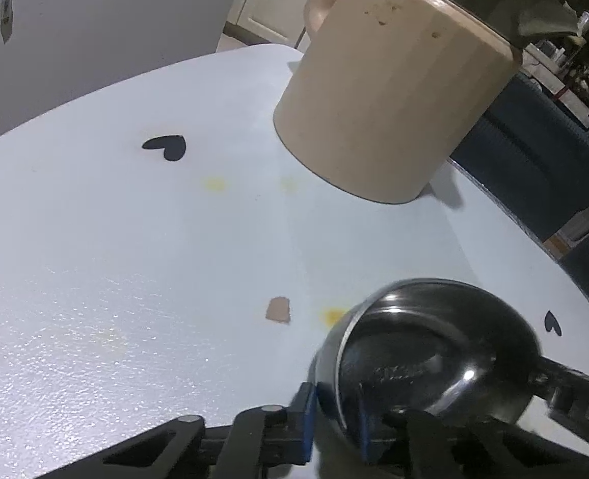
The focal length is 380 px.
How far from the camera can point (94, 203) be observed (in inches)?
7.83

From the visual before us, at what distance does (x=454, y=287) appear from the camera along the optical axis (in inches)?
6.55

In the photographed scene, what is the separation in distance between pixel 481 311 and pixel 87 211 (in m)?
0.216

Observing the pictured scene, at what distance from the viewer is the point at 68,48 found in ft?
1.809

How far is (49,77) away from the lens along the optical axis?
0.557m

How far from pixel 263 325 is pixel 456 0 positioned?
0.710 feet

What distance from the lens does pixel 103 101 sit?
0.254 metres

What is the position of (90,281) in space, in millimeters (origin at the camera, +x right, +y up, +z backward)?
(-102, -17, -171)

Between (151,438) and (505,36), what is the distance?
10.36 inches

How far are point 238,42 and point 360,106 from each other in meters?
2.184

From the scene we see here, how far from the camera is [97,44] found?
605 millimetres

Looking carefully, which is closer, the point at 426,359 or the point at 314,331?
the point at 426,359

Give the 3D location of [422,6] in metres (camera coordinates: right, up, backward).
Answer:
(0.067, 0.138, -0.182)

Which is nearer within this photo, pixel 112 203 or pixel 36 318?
pixel 36 318

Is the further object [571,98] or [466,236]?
[571,98]

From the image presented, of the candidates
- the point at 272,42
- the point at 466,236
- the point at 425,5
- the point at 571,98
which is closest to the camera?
the point at 425,5

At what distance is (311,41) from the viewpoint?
0.848 ft

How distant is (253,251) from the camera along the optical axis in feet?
0.719

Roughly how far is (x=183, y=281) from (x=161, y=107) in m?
0.156

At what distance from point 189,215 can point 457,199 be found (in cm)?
25.9

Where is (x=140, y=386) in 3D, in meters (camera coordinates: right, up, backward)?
(-0.070, -0.062, -0.149)

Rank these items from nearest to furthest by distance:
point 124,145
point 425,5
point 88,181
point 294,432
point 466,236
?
point 294,432 → point 425,5 → point 88,181 → point 124,145 → point 466,236

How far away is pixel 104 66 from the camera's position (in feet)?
2.174
